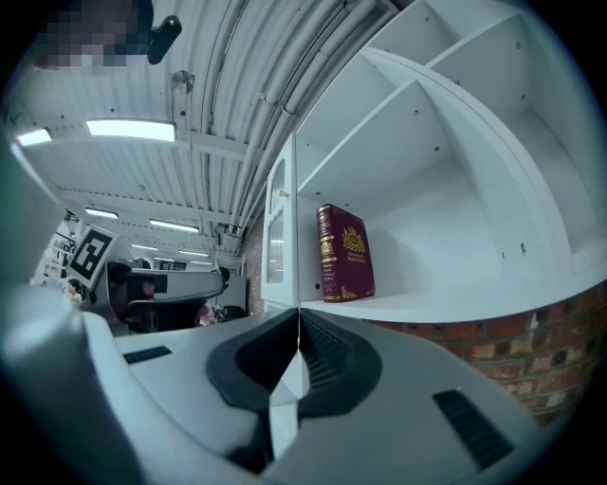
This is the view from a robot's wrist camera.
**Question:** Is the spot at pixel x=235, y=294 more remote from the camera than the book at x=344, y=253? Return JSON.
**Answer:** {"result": true}

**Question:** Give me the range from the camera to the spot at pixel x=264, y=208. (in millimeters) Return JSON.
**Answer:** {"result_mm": 2140}

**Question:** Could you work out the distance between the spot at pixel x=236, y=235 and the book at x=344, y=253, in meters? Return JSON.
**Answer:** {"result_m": 3.145}

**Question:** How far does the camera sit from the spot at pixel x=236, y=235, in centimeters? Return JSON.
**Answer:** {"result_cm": 302.7}

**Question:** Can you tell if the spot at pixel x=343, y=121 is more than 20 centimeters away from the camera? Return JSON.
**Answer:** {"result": true}

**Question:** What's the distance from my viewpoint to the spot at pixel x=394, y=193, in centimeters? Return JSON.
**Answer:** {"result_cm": 38.1}

